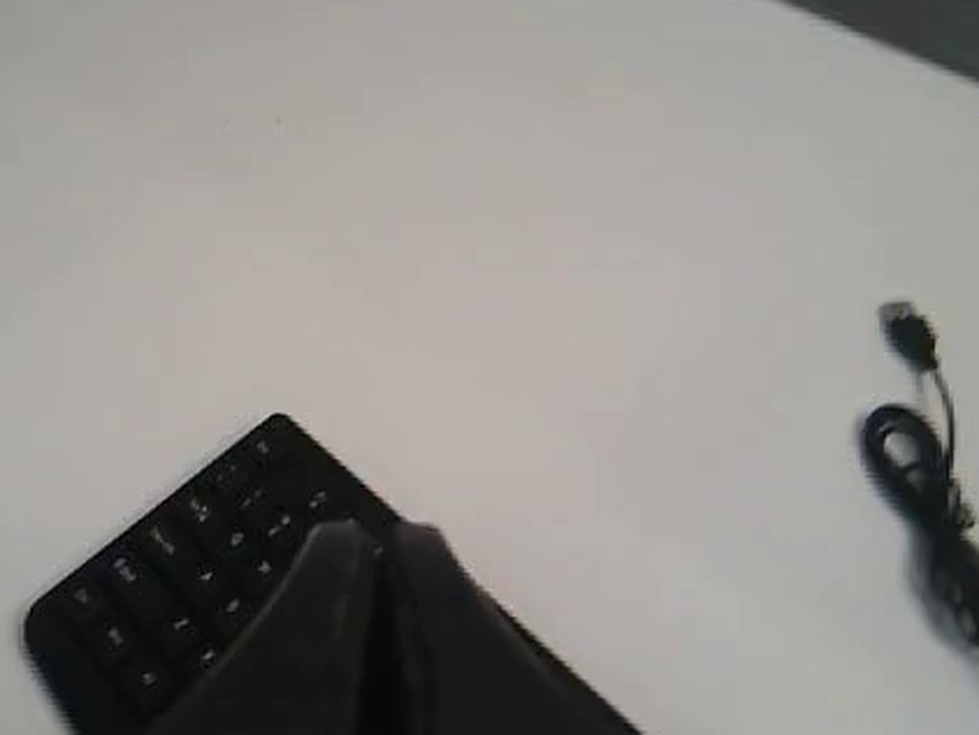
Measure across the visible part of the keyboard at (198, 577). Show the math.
Actual span ≈ 14.6 cm
Edge pixels: (53, 695), (339, 465)
Span in the image = sqrt((339 - 53)^2 + (695 - 465)^2) = 367 px
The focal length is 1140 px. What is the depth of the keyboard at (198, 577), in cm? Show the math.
Distance from the camera = focal length * actual span / span in the image = 1140 * 14.6 / 367 = 45.4 cm
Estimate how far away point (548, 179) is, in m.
0.624
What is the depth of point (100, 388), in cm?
56.5
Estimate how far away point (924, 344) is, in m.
0.518
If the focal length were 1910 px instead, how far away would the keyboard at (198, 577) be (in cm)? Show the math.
Distance from the camera = focal length * actual span / span in the image = 1910 * 14.6 / 367 = 76.0 cm
